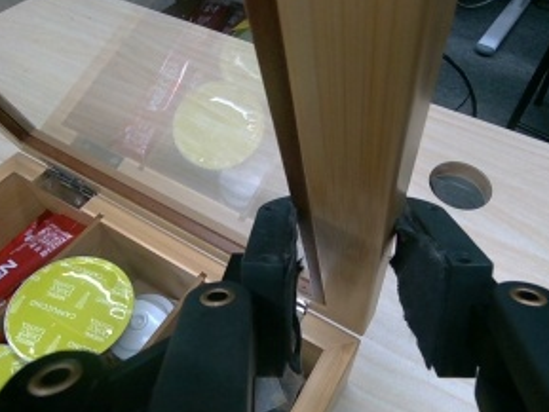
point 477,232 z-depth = 0.292m
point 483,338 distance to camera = 0.070m
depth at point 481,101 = 1.294m
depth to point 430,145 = 0.347m
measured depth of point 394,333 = 0.253m
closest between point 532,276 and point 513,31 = point 532,276
